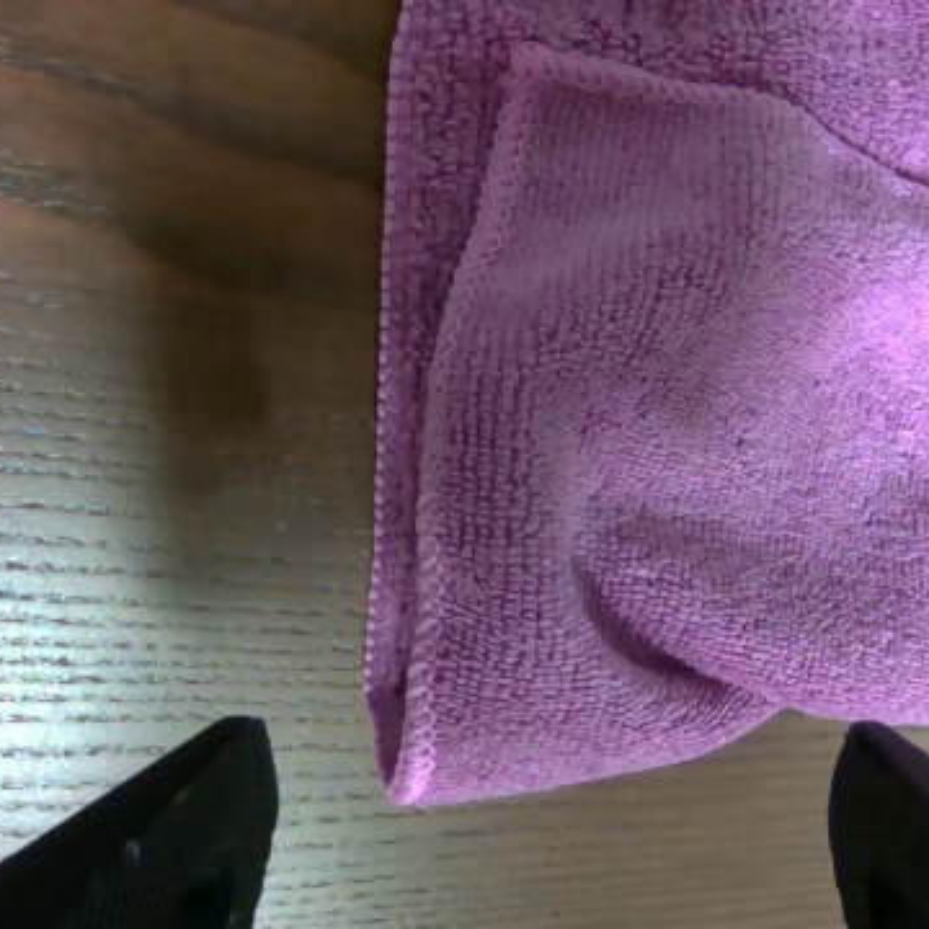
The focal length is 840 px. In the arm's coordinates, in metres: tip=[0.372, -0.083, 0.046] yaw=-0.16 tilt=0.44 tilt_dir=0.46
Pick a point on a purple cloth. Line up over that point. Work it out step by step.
Purple cloth: at (876, 331)
Where the gripper would land: (486, 687)
Offset right in the picture ≈ 0.077 m
Offset up in the picture ≈ 0.046 m
Picture right, in the arm's axes = (cos(yaw), sin(yaw)) = (cos(-0.16), sin(-0.16)) = (0.987, -0.159)
Picture up, in the arm's axes = (-sin(yaw), cos(yaw)) = (0.159, 0.987)
Move = offset right × picture right + offset up × picture up = 0.077 × (0.987, -0.159) + 0.046 × (0.159, 0.987) = (0.083, 0.033) m
New position = tip + move = (0.372, -0.083) + (0.083, 0.033) = (0.455, -0.050) m
Length of the move = √(0.083² + 0.033²) = 0.089 m
Lined up to begin with (within 0.02 m)? 0.089 ≥ 0.02, so no
